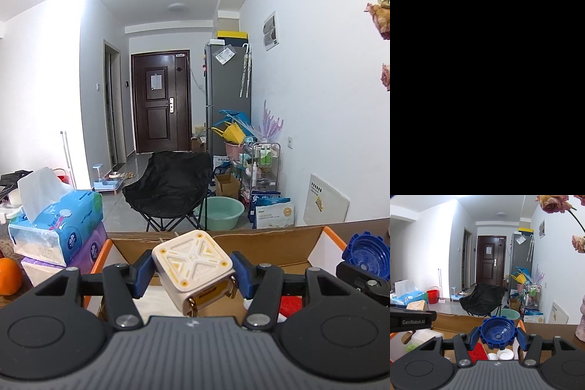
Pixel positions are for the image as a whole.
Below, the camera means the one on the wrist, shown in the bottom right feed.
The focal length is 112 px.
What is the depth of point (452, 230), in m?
2.118
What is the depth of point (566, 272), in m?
0.961
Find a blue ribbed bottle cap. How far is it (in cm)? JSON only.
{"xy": [497, 333], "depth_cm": 14.2}
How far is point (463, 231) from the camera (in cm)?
273.4
